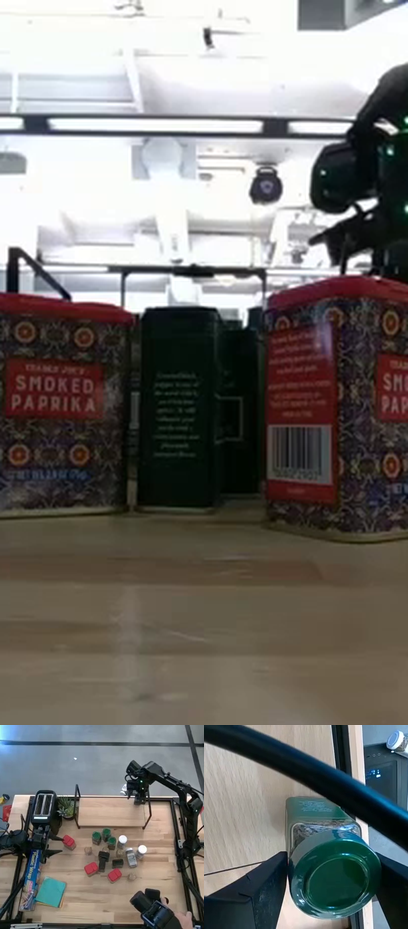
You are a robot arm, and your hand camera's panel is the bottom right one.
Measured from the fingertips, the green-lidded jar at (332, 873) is 2.6 cm away.
